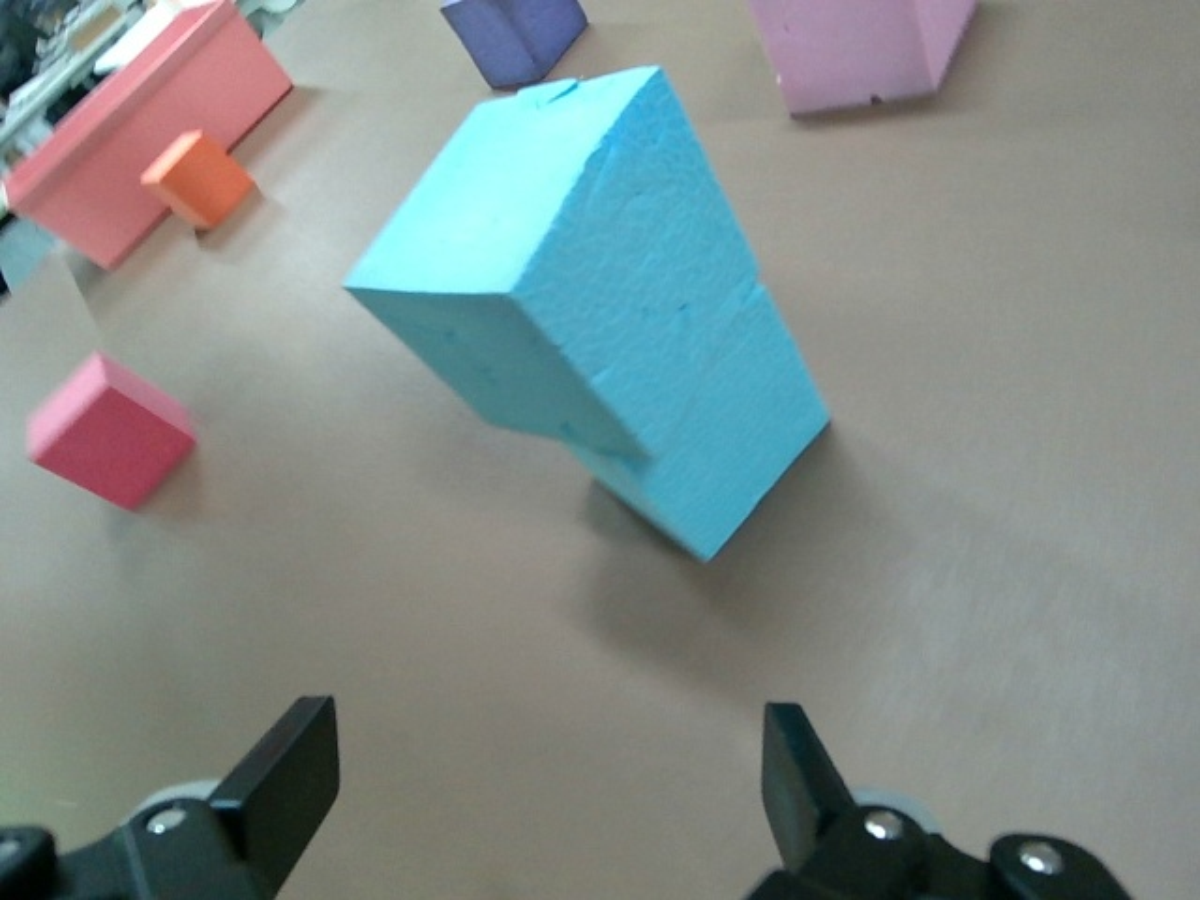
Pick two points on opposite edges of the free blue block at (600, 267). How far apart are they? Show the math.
Actual span ≈ 13.3 cm
Opposite edges: (450, 140), (806, 442)
Span in the image = √((806 - 450)² + (442 - 140)²) = 467 px
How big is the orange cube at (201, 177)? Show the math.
Actual span ≈ 7.8 cm
Opposite edges: (171, 209), (226, 153)
Span in the image = √((226 - 171)² + (209 - 153)²) = 78 px
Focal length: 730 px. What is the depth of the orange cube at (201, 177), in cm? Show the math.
Depth = focal length · actual span / span in the image = 730 · 7.8 / 78 = 73.0 cm
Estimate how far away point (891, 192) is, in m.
0.271
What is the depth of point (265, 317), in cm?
51.5
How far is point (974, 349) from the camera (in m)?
0.217
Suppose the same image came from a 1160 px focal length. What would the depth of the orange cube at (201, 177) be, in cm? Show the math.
Depth = focal length · actual span / span in the image = 1160 · 7.8 / 78 = 116.0 cm
